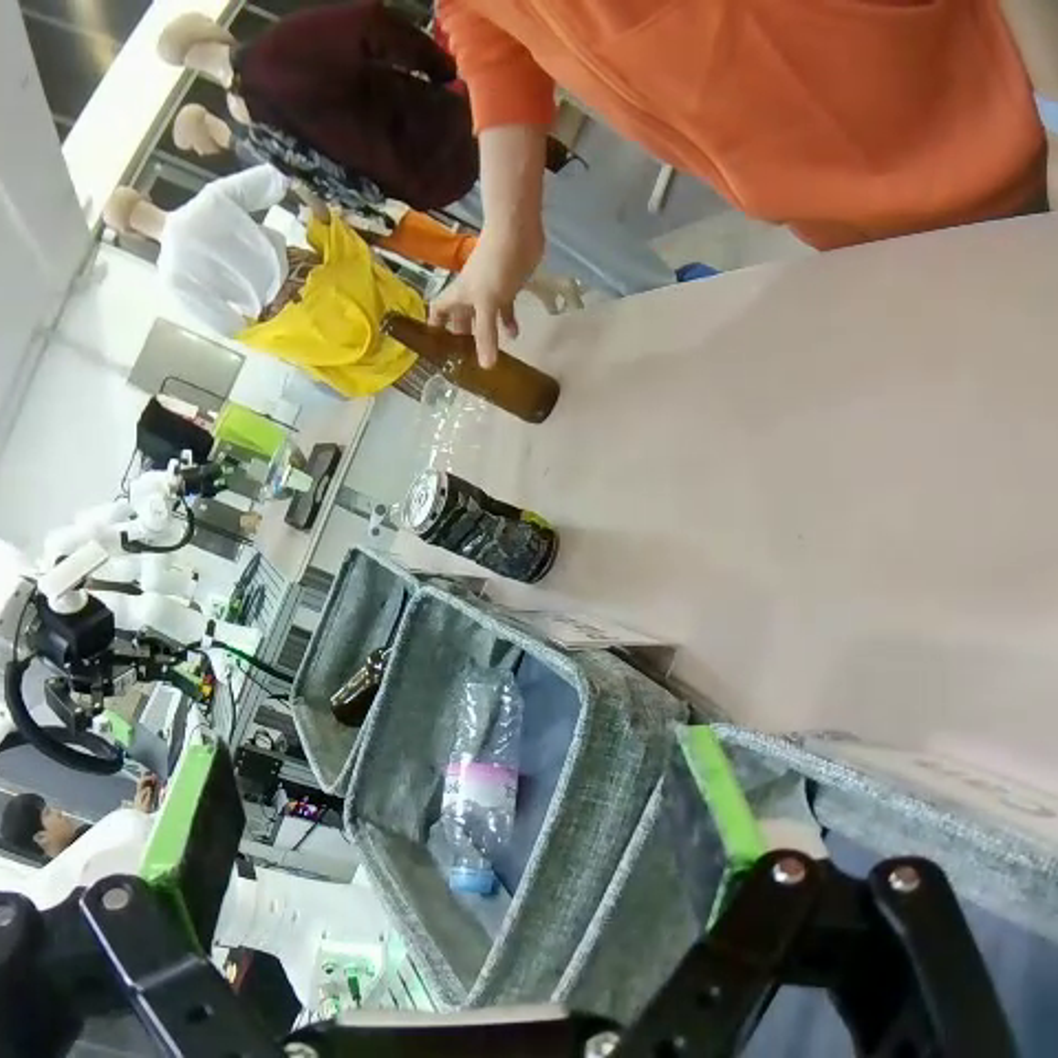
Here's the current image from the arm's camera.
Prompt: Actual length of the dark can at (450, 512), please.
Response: It measures roughly 136 mm.

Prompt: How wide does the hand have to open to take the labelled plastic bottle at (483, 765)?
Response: Just about 51 mm.

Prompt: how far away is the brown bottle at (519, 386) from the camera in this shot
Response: It's 792 mm away.

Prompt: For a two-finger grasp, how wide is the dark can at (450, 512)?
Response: Around 53 mm, I'd say.

